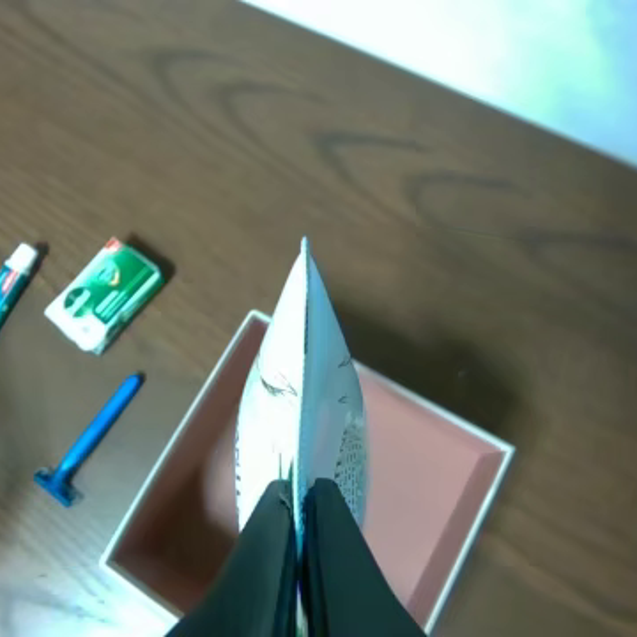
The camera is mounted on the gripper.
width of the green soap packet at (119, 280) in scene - 5.6 centimeters
